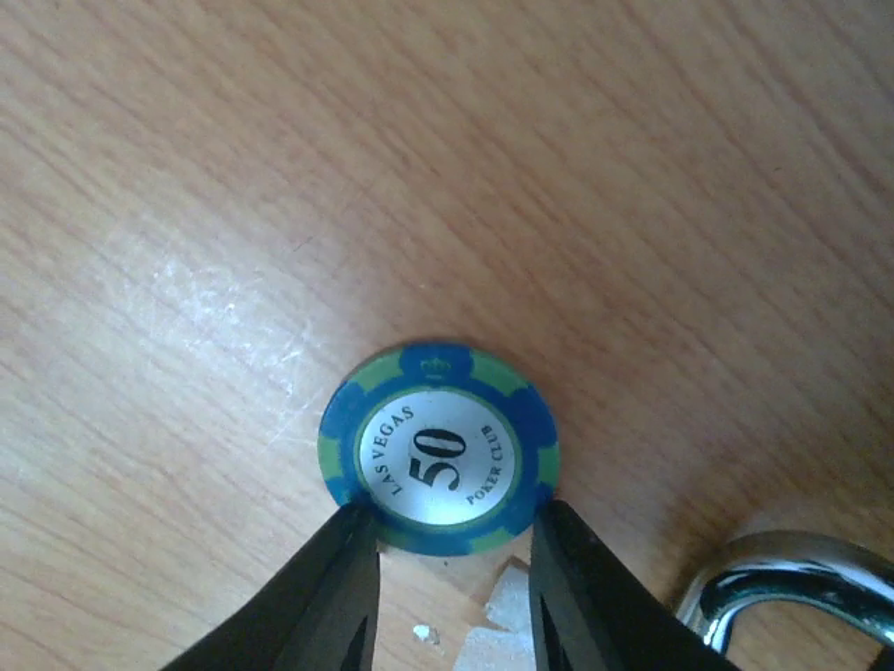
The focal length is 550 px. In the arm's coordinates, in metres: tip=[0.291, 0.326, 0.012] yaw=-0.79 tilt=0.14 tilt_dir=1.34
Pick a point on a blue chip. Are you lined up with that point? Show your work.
Blue chip: at (436, 434)
Spot straight below the gripper: (453, 528)
Gap right in the image ≈ -0.003 m
Gap up in the image ≈ 0.020 m
Image right, in the arm's axes = (cos(yaw), sin(yaw)) = (cos(-0.79), sin(-0.79)) = (0.704, -0.710)
Image up, in the arm's axes = (-sin(yaw), cos(yaw)) = (0.710, 0.704)
Move = gap right × image right + gap up × image up = -0.003 × (0.704, -0.710) + 0.020 × (0.710, 0.704) = (0.012, 0.016) m
New position = tip + move = (0.291, 0.326) + (0.012, 0.016) = (0.303, 0.342) m
Distance to move = √(0.012² + 0.016²) = 0.02000 m
Lined up (within 0.02 m)? 0.02000 ≥ 0.02, so no
